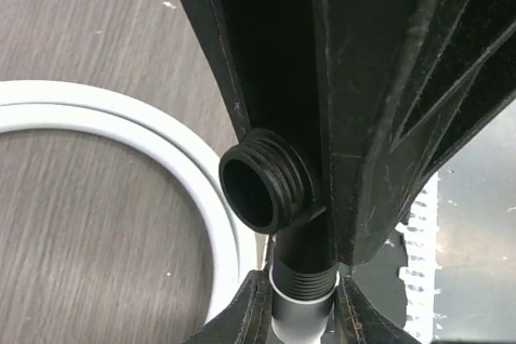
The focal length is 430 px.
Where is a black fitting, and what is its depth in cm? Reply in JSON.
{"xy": [270, 184], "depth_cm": 8.6}
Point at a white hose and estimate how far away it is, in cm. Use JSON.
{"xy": [3, 107], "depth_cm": 23.6}
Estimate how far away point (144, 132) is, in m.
0.258
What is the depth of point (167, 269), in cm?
25.6
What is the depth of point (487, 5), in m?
0.071
